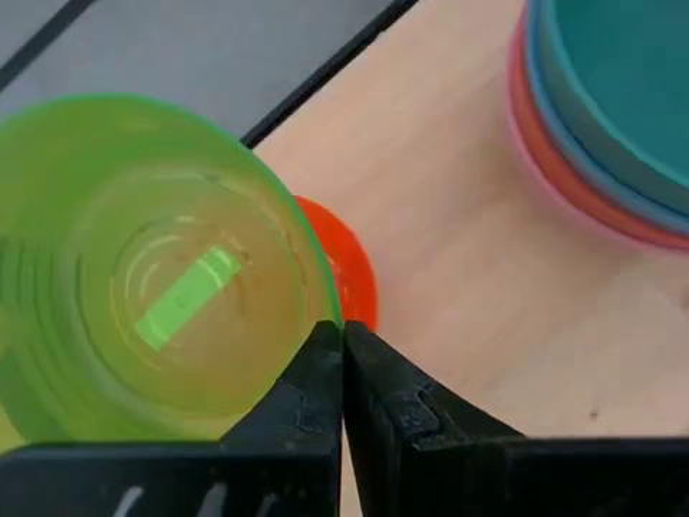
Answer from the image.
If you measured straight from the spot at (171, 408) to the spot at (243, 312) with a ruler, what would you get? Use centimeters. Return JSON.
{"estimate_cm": 4.2}
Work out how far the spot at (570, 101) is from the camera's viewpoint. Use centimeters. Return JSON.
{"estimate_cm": 15.1}
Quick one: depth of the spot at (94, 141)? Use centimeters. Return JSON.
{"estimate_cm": 14.1}
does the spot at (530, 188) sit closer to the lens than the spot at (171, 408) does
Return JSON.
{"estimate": false}
